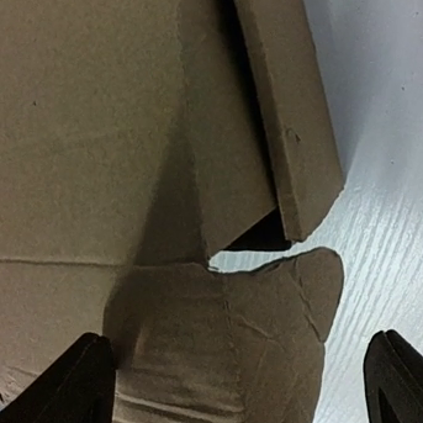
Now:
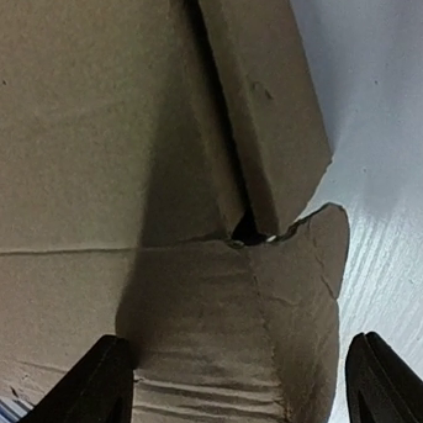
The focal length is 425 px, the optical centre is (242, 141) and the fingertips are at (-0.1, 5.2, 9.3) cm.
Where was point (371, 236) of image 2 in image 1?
[397, 220]
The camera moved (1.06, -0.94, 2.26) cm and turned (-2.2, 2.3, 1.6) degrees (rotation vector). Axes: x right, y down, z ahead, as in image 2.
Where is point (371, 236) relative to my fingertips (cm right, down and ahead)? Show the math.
Match in image 1: (397, 220)
Lens distortion: large, but it mostly cancels out here
Without the rotation = (397, 220) rotated by (2.2, -2.3, -1.6) degrees = (379, 198)
Shift in y = 198 - 236 = -38 px
Pixels from centre = 198 - 141 = 57 px
Depth = (focal length * move down - pixels from centre * move ahead) / shift = (425 * (-0.94) - 57 * 2.26) / (-38) = (-399.5 - 128.82) / (-38) = -528.32 / (-38) = 13.9 cm
Right of the camera: about 4.4 cm
Down from the camera: about 3.3 cm
From the fingertips = (right, down, depth) - fingertips = (4.4, 3.3, 13.9) - (-0.1, 5.2, 9.3) = (4.5, -1.9, 4.6) cm
Between the fingers? no
